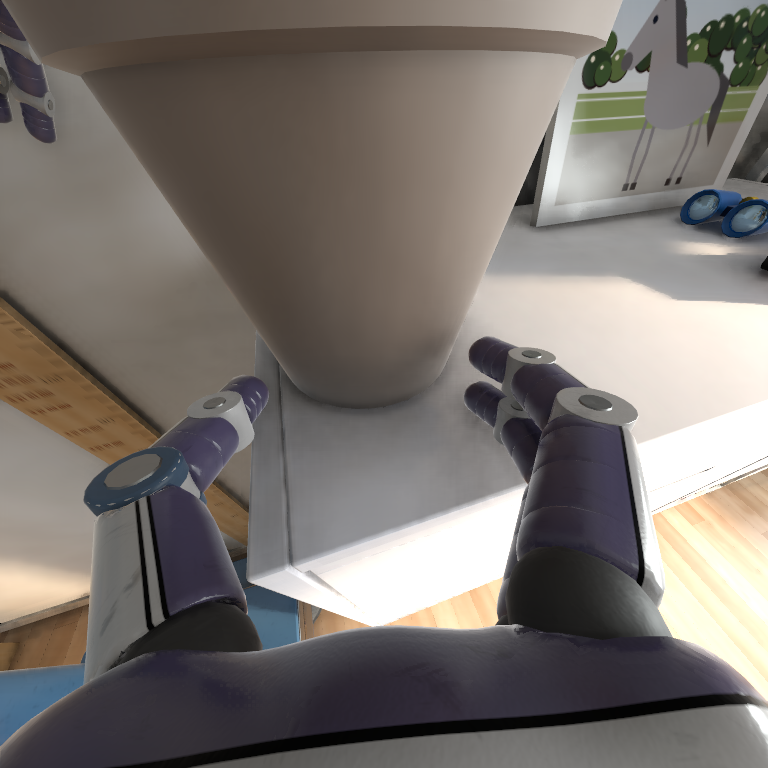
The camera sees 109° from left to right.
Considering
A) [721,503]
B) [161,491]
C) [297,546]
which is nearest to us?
[161,491]

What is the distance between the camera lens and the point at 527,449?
0.305ft

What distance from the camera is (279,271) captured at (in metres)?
0.08

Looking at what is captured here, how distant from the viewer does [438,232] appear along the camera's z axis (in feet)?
0.26

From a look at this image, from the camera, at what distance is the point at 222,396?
10.5 cm

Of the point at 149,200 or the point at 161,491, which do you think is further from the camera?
the point at 149,200

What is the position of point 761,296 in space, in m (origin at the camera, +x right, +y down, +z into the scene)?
(0.305, -0.071, 0.218)

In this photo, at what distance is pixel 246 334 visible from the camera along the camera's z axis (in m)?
0.44

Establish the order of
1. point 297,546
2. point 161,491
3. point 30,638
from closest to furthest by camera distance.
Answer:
point 161,491 → point 297,546 → point 30,638

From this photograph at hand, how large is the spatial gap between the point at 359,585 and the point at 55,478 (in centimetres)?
73.3

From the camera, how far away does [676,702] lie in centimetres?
2.3

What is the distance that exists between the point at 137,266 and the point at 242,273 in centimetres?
37.7

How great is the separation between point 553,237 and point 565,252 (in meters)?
0.04

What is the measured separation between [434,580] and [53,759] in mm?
371

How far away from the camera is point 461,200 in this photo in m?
0.07

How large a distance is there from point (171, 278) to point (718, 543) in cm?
192.8

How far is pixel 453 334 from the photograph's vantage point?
0.14 m

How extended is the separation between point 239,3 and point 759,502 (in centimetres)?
208.7

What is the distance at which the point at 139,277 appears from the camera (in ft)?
1.14

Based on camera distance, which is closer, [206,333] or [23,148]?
[23,148]

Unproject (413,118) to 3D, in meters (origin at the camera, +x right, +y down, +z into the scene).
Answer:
(0.006, -0.054, 0.055)

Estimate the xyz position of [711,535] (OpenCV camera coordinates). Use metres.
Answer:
(1.328, 0.614, 1.095)

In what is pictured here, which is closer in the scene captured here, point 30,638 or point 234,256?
point 234,256
